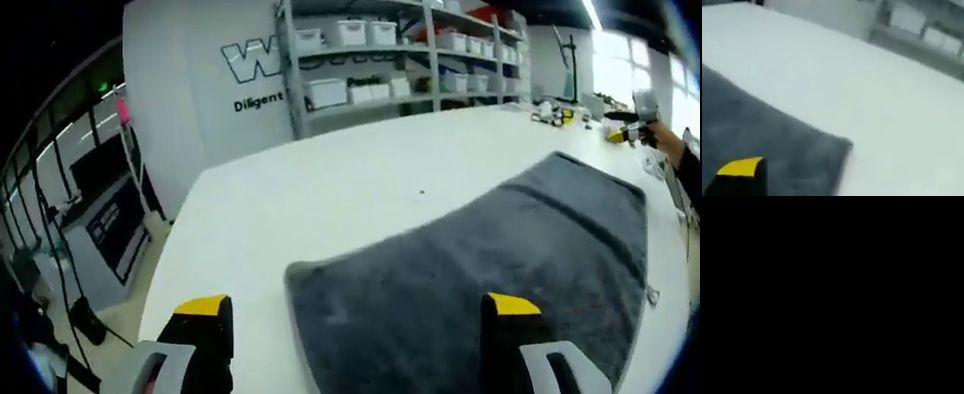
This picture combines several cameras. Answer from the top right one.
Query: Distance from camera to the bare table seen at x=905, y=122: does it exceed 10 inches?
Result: yes
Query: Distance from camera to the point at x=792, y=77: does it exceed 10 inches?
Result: yes
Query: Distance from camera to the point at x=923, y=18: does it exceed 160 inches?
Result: no
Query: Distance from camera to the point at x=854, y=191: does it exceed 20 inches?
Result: no
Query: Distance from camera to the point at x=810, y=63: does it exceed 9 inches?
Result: yes
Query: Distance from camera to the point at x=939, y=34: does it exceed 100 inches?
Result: no
